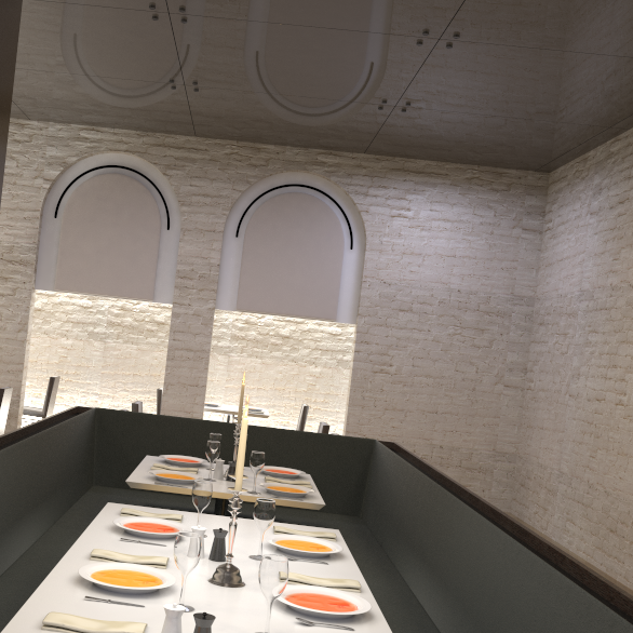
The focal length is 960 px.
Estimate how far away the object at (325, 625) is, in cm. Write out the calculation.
Opposite edges: (296, 620), (354, 630)
True span ~ 17.8 cm
Span in the image = sqrt((354 - 296)**2 + (630 - 620)**2) = 59 px
Depth = focal length * true span / span in the image = 960 * 17.8 / 59 = 289.6 cm
